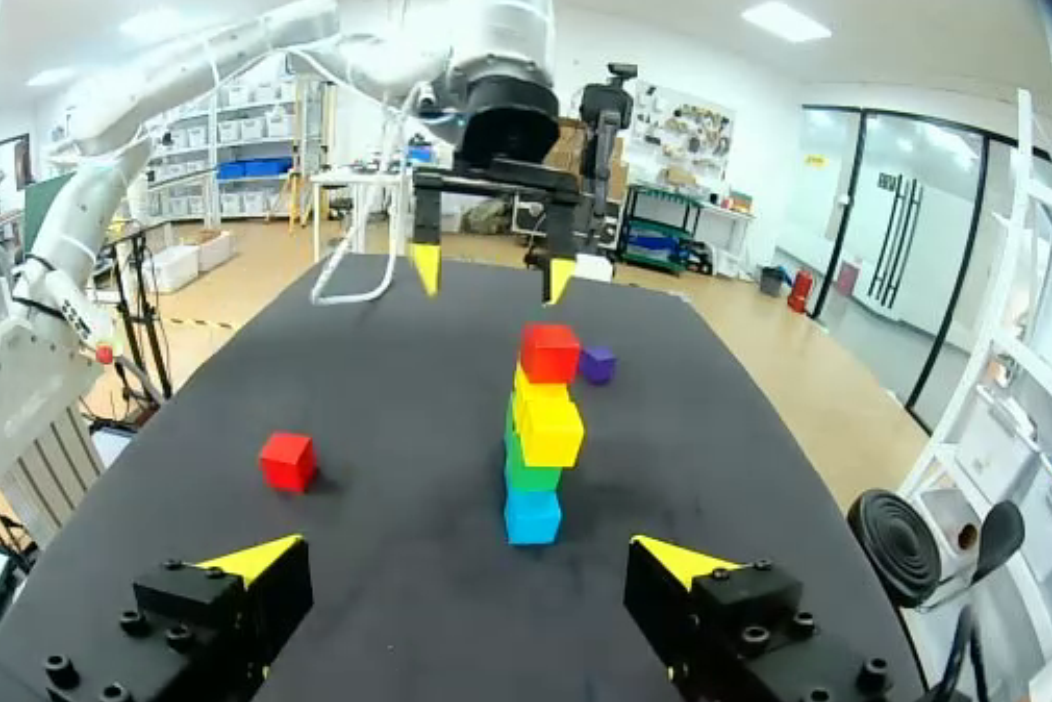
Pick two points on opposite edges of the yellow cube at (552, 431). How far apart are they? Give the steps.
Real span ≈ 4.1 cm
Edges: (552, 398), (552, 465)
Span in pixels = 465 - 398 = 67 px
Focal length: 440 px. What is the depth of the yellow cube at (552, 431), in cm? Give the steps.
Depth = focal length * real span / span in pixels = 440 * 4.1 / 67 = 26.9 cm
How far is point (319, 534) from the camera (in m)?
0.268
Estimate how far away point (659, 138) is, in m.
3.748
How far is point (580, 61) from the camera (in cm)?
339.7
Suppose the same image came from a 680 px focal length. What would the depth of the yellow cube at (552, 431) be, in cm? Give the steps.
Depth = focal length * real span / span in pixels = 680 * 4.1 / 67 = 41.6 cm
